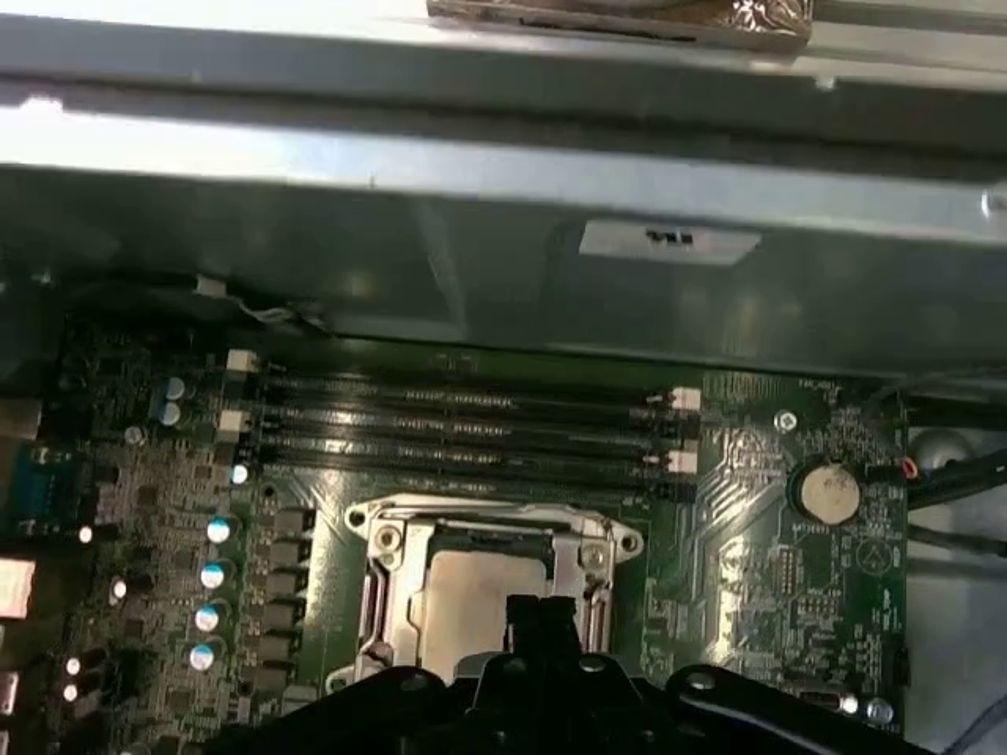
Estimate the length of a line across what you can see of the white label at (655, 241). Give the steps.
Physical size ≈ 3.1 cm
Edges: (582, 236), (753, 249)
Apparent size = √((753 - 582)² + (249 - 236)²) = 171 px
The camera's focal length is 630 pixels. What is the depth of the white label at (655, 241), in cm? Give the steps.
Distance from the camera = focal length · physical size / apparent size = 630 · 3.1 / 171 = 11.4 cm
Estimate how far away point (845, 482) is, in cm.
21.0
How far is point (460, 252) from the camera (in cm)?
13.1
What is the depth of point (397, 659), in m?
0.203
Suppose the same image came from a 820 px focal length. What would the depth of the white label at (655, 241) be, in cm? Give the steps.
Distance from the camera = focal length · physical size / apparent size = 820 · 3.1 / 171 = 14.9 cm
